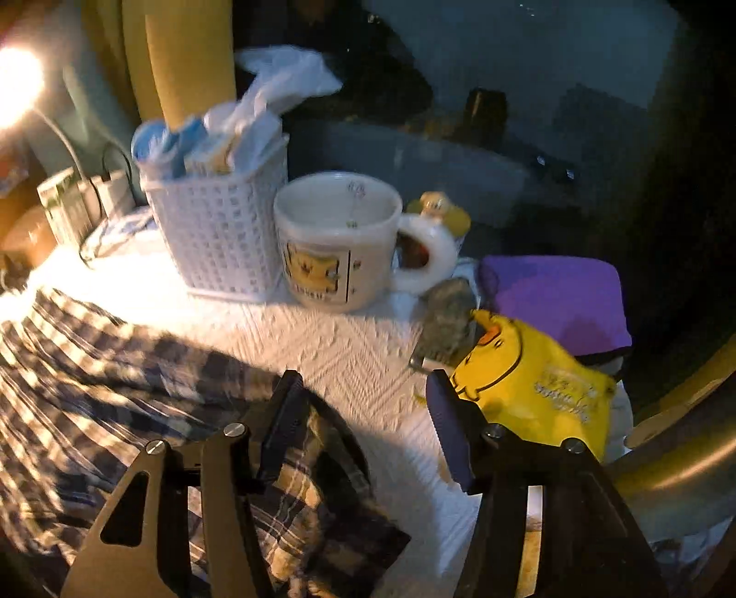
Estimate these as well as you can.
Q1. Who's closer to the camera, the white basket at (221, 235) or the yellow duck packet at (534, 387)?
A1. the yellow duck packet

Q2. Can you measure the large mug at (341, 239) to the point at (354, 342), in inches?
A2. about 3.1 inches

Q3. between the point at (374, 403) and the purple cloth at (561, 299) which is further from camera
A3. the purple cloth at (561, 299)

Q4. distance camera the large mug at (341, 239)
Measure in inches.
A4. about 7.2 inches

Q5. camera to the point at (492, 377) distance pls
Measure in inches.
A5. about 5.4 inches

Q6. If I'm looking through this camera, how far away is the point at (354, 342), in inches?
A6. about 8.4 inches

